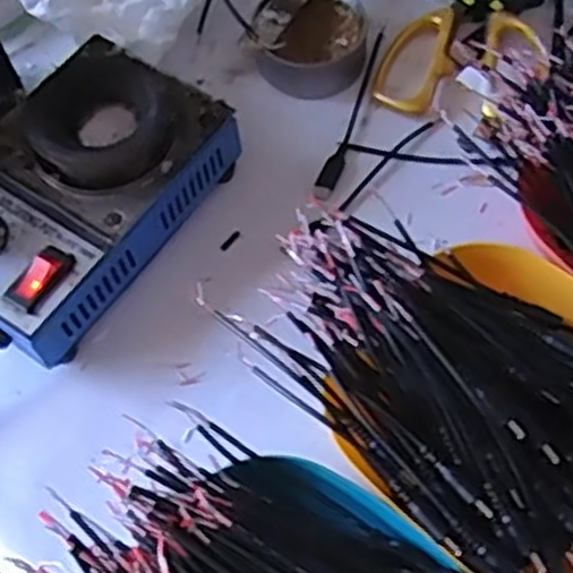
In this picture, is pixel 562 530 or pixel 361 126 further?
pixel 361 126

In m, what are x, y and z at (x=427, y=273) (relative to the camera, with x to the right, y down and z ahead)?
(0.065, -0.006, 0.383)

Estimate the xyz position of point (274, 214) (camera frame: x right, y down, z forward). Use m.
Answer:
(-0.006, -0.038, 0.446)

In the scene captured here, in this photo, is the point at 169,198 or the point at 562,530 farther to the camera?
the point at 169,198

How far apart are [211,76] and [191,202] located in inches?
3.75

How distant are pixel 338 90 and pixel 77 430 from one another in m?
0.231

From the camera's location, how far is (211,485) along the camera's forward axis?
348 millimetres

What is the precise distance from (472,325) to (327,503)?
0.322 ft

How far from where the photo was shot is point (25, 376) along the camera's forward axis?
41.3 cm

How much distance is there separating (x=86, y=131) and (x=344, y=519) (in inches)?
8.58

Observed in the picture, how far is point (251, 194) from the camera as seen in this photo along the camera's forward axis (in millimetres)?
452

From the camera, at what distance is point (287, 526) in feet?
1.113

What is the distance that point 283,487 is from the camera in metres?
0.355

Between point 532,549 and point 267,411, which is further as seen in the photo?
point 267,411

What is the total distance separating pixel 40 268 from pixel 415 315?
0.168 m

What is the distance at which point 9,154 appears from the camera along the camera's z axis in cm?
41.7

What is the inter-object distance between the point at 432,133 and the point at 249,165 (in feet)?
0.333

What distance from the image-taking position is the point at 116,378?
16.13 inches

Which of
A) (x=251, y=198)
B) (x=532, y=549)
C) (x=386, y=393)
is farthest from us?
(x=251, y=198)

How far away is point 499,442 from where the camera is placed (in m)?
0.338

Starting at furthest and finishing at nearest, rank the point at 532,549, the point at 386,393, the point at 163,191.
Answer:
the point at 163,191, the point at 386,393, the point at 532,549

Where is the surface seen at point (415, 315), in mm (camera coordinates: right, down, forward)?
(55, 12, 359)

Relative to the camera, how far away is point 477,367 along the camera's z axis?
352 mm
